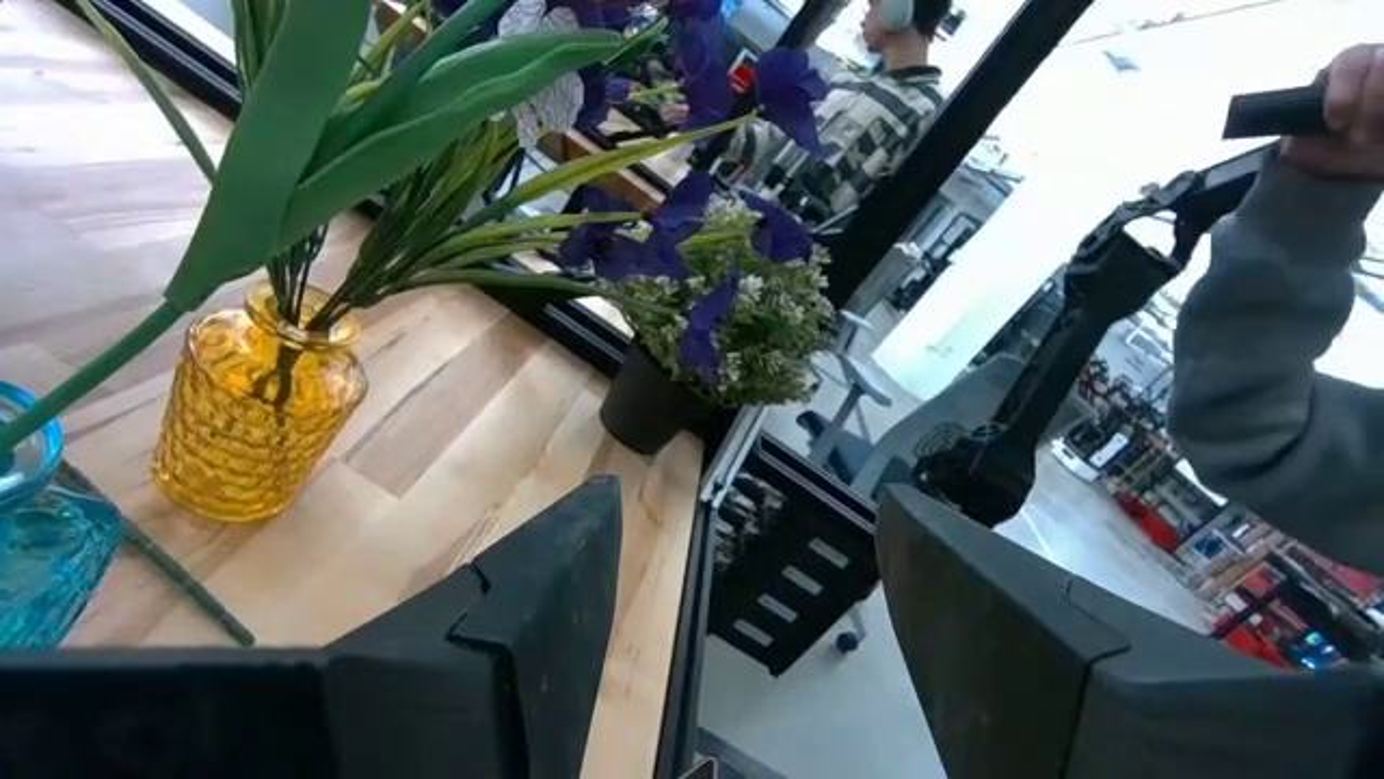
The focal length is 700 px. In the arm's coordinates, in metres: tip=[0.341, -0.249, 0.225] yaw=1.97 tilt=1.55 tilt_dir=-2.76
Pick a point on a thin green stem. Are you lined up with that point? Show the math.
Thin green stem: at (50, 403)
Going straight down, the gripper lands: below the image
Error right in the image ≈ -0.122 m
Error up in the image ≈ 0.046 m
Image right, in the arm's axes = (cos(yaw), sin(yaw)) = (cos(1.97), sin(1.97)) = (-0.389, 0.921)
Image up, in the arm's axes = (-sin(yaw), cos(yaw)) = (-0.921, -0.389)
Move = error right × image right + error up × image up = -0.122 × (-0.389, 0.921) + 0.046 × (-0.921, -0.389) = (0.005, -0.130) m
Target = tip + move = (0.341, -0.249) + (0.005, -0.130) = (0.346, -0.379) m
Length of the move = √(0.005² + (-0.130)²) = 0.130 m
Lined up (within 0.02 m)? 0.130 ≥ 0.02, so no
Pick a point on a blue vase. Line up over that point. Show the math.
Blue vase: at (59, 522)
Going straight down, the gripper lands: below the image
Error right in the image ≈ -0.115 m
Error up in the image ≈ 0.056 m
Image right, in the arm's axes = (cos(yaw), sin(yaw)) = (cos(1.97), sin(1.97)) = (-0.389, 0.921)
Image up, in the arm's axes = (-sin(yaw), cos(yaw)) = (-0.921, -0.389)
Move = error right × image right + error up × image up = -0.115 × (-0.389, 0.921) + 0.056 × (-0.921, -0.389) = (-0.007, -0.128) m
Target = tip + move = (0.341, -0.249) + (-0.007, -0.128) = (0.334, -0.377) m
Length of the move = √((-0.007)² + (-0.128)²) = 0.128 m
Lined up before moving (within 0.02 m)? 0.128 ≥ 0.02, so no
